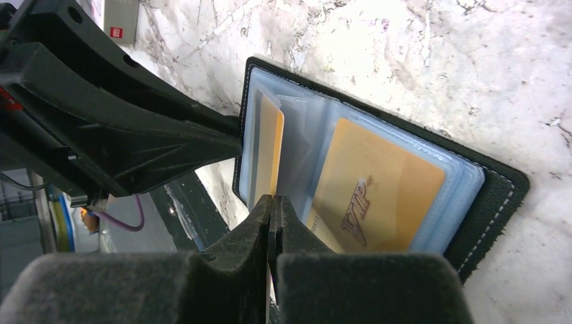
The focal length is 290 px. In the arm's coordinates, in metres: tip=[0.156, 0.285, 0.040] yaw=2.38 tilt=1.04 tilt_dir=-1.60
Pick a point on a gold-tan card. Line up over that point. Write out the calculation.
Gold-tan card: pixel (380, 183)
Going straight down, the gripper lands at: (303, 192)
Gap right in the picture ~ 0.048 m
Gap up in the picture ~ 0.014 m
Picture right, in the arm's axes = (cos(yaw), sin(yaw)) = (cos(2.38), sin(2.38)) = (-0.724, 0.690)
Picture up, in the arm's axes = (-sin(yaw), cos(yaw)) = (-0.690, -0.724)
Move = gap right * picture right + gap up * picture up = 0.048 * (-0.724, 0.690) + 0.014 * (-0.690, -0.724) = (-0.044, 0.023) m
Goal = tip + move = (0.156, 0.285) + (-0.044, 0.023) = (0.112, 0.308) m
Distance to move = sqrt((-0.044)**2 + 0.023**2) = 0.050 m
Lined up before moving (within 0.02 m)? 0.050 >= 0.02, so no
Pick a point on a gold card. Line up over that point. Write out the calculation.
Gold card: pixel (268, 114)
Going straight down, the gripper lands at: (303, 192)
Gap right in the picture ~ -0.015 m
Gap up in the picture ~ 0.043 m
Picture right, in the arm's axes = (cos(yaw), sin(yaw)) = (cos(2.38), sin(2.38)) = (-0.724, 0.690)
Picture up, in the arm's axes = (-sin(yaw), cos(yaw)) = (-0.690, -0.724)
Move = gap right * picture right + gap up * picture up = -0.015 * (-0.724, 0.690) + 0.043 * (-0.690, -0.724) = (-0.019, -0.041) m
Goal = tip + move = (0.156, 0.285) + (-0.019, -0.041) = (0.137, 0.244) m
Distance to move = sqrt((-0.019)**2 + (-0.041)**2) = 0.045 m
Lined up before moving (within 0.02 m)? 0.045 >= 0.02, so no
